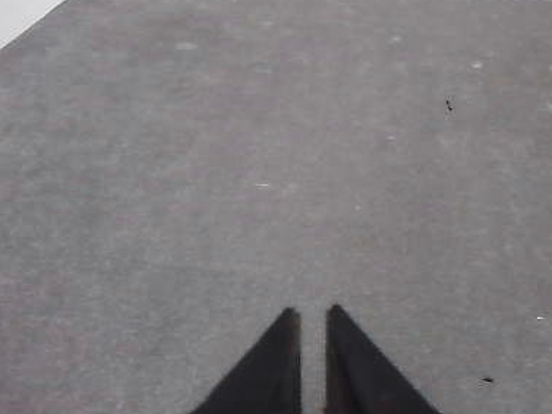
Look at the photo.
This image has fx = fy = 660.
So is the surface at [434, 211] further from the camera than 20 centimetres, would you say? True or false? true
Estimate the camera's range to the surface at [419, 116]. 45.1 centimetres
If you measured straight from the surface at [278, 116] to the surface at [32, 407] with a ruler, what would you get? 25.0 centimetres
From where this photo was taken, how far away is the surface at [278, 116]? 44.5 centimetres
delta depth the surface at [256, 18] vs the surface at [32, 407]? 34.1 centimetres
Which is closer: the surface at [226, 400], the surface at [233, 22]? the surface at [226, 400]
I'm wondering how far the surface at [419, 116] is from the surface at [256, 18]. 21.5 centimetres
